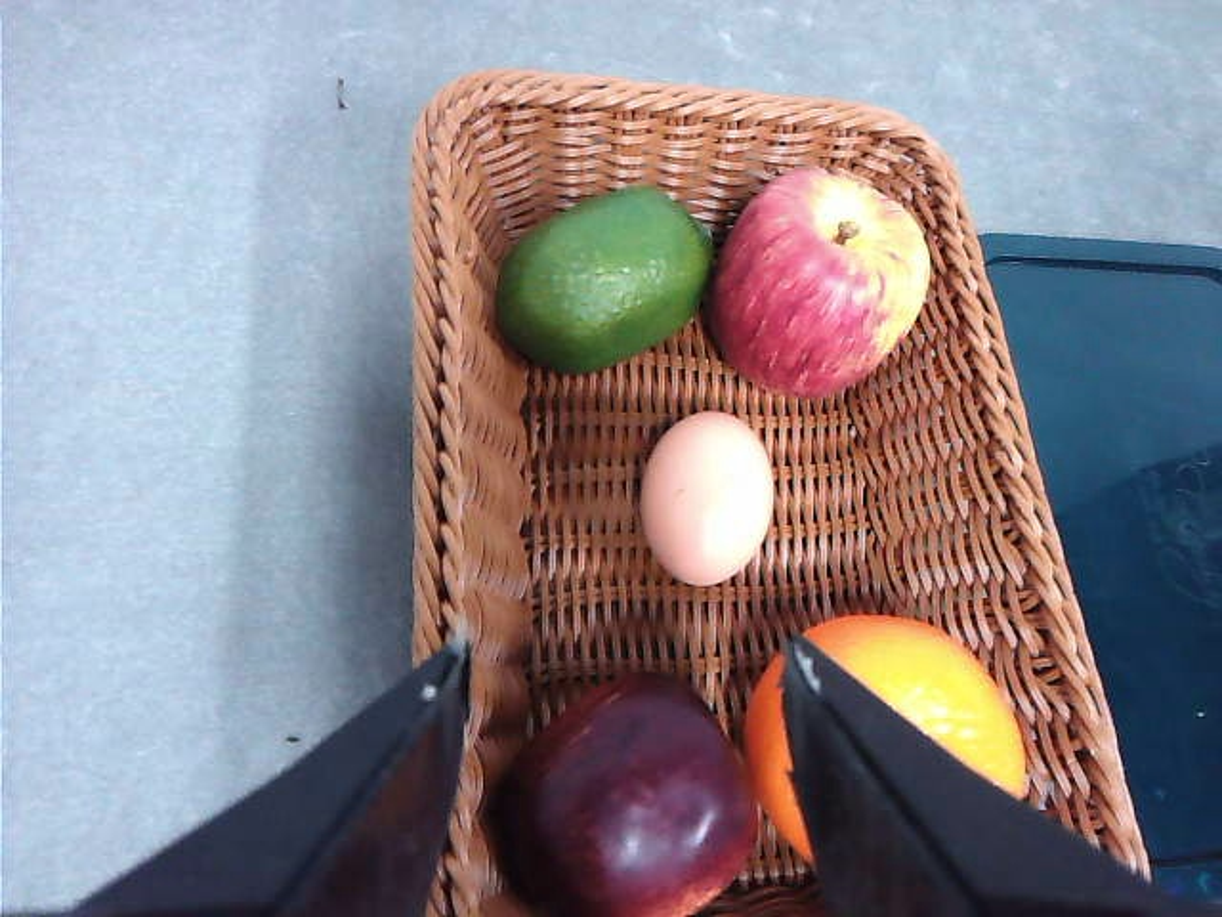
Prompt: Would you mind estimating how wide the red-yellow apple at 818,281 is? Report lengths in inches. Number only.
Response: 3

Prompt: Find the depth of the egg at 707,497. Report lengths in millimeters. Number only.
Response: 272

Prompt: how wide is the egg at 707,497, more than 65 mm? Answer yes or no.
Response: No.

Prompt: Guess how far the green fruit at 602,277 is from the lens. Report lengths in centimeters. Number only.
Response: 28

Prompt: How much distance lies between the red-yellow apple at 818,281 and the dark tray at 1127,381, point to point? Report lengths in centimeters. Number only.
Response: 19

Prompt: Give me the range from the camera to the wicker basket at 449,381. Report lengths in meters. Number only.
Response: 0.25

